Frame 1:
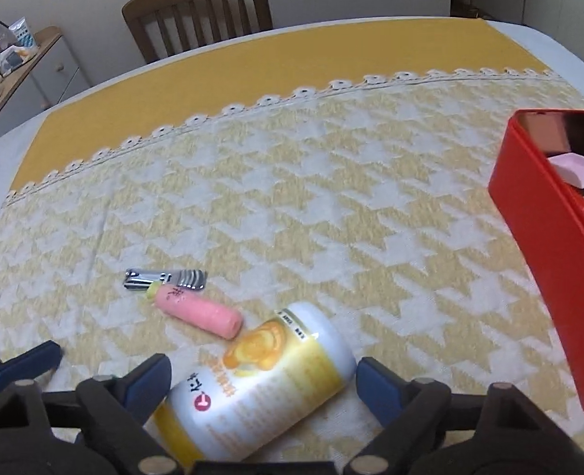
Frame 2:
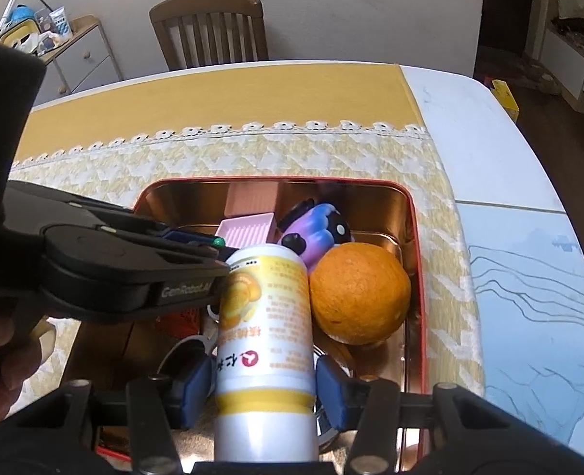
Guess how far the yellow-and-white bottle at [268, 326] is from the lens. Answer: 0.134 metres
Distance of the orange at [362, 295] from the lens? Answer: 0.164 metres
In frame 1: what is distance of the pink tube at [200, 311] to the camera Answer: 0.190 metres
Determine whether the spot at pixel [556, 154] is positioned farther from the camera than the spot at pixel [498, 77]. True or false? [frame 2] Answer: false
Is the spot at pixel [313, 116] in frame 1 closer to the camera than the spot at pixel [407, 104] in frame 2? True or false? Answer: true
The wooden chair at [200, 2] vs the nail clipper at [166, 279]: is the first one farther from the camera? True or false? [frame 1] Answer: true
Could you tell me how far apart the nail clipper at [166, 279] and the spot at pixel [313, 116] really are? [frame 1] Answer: 0.185 metres
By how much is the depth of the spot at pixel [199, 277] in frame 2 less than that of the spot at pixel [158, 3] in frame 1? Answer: 0.693 metres
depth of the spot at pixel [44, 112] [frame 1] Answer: 0.452 metres
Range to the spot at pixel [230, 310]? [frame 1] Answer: 0.190 metres
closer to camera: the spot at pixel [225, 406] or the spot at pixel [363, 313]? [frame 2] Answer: the spot at pixel [225, 406]
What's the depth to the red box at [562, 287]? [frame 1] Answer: 0.159 metres
